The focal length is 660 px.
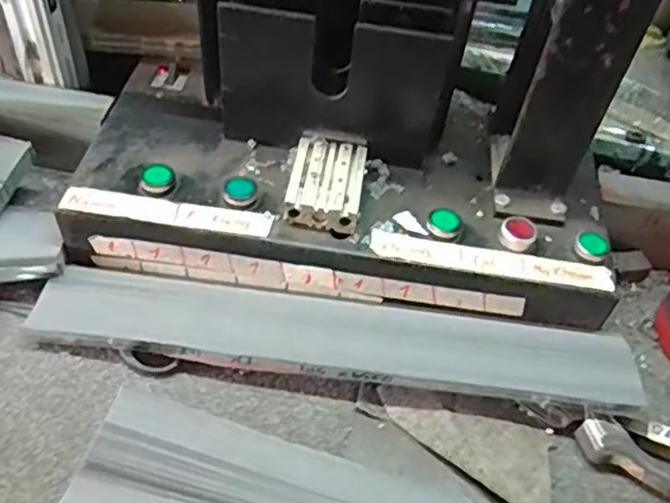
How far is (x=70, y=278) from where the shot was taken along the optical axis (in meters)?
0.550

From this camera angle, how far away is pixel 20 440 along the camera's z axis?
1.568ft

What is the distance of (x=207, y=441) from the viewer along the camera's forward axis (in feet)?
1.570

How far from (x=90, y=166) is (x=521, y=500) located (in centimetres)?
43.2

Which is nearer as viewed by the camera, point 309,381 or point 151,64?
point 309,381

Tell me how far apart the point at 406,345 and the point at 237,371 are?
13.7 centimetres

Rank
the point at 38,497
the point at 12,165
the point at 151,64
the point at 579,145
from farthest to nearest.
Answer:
1. the point at 151,64
2. the point at 12,165
3. the point at 579,145
4. the point at 38,497

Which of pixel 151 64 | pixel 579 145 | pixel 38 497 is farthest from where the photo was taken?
pixel 151 64

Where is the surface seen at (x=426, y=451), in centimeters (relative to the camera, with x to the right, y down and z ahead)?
(7.0, 15.3, 50.4)

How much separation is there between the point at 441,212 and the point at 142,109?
0.293 metres

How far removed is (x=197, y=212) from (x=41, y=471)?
22.1cm

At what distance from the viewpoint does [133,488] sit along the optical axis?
1.463 ft

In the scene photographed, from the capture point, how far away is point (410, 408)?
51.7cm

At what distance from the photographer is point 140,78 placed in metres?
0.642

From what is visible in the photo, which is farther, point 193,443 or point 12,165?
point 12,165

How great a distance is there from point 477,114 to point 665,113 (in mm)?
208

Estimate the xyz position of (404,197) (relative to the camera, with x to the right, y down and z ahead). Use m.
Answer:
(0.059, -0.046, 0.561)

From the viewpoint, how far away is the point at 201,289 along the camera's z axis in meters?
0.558

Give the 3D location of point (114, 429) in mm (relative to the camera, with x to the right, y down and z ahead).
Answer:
(-157, 128, 469)

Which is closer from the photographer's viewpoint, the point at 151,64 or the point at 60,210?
the point at 60,210

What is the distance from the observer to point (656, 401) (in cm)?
54.5

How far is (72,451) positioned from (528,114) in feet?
1.378

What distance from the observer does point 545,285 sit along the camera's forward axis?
1.683ft
